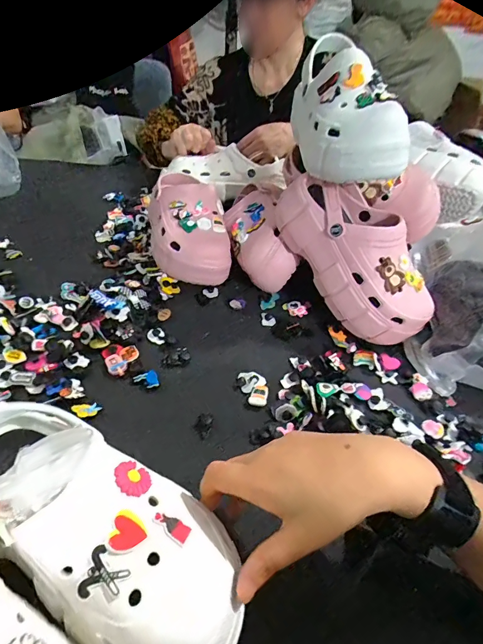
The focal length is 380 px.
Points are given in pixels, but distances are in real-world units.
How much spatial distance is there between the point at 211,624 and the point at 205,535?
0.050 m

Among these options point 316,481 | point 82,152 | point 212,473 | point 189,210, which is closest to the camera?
point 316,481

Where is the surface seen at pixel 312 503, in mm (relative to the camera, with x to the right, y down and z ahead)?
(46, 119, 246)

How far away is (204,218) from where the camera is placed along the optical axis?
0.563 meters

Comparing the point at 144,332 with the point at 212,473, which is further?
the point at 144,332

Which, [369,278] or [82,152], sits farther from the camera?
[82,152]

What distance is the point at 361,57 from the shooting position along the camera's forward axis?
440 mm

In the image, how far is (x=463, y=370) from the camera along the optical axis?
0.455 metres

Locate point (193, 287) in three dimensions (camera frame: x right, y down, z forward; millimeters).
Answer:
(-74, -53, 583)

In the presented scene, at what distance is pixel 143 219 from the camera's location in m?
0.715

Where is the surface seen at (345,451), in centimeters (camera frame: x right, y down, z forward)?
(7.1, 8.8, 25.8)

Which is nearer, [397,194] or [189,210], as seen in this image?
[397,194]

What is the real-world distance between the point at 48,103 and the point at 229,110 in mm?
1811

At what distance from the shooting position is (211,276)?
0.569 m

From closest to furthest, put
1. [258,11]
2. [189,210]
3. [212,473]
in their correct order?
1. [212,473]
2. [189,210]
3. [258,11]

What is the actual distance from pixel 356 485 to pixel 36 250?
61.9 centimetres

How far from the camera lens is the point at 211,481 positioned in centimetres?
28.1

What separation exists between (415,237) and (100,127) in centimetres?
136.1

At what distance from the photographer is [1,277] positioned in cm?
56.1

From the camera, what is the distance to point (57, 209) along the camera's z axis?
0.742 m

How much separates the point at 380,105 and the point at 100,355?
440 millimetres

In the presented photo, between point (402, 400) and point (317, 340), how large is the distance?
0.439 feet

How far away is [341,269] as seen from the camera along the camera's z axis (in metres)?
0.484
